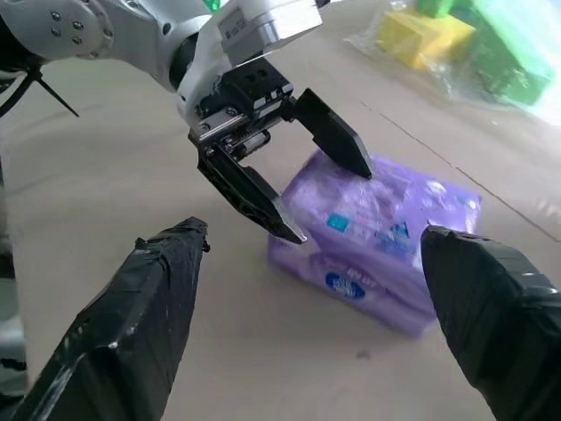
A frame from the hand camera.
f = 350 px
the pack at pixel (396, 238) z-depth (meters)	0.206
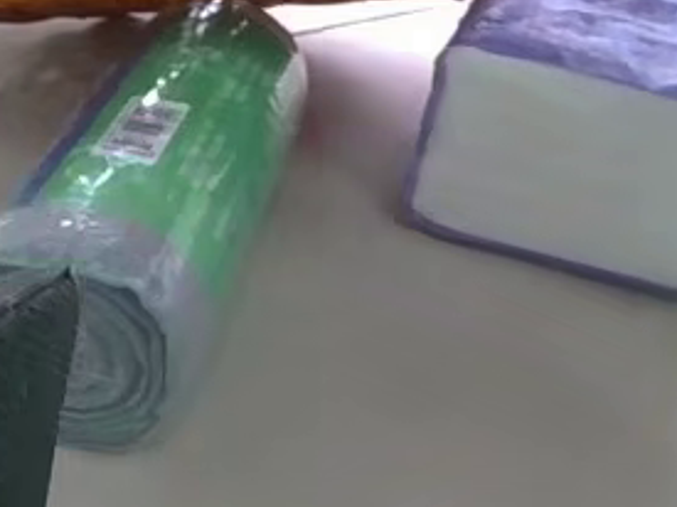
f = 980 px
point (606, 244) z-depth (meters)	0.254
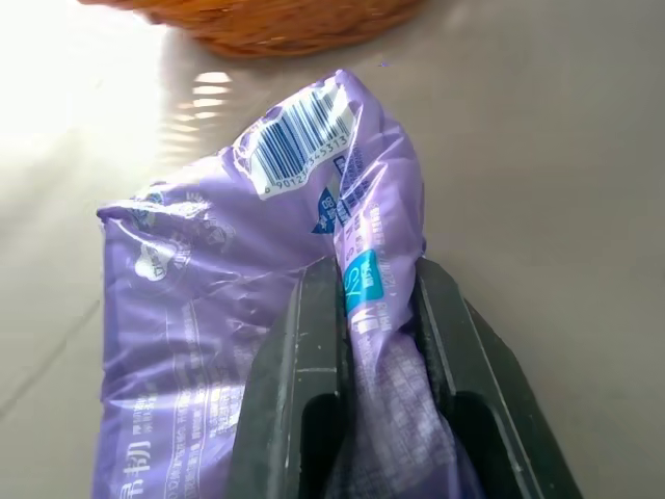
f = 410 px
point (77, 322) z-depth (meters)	0.176
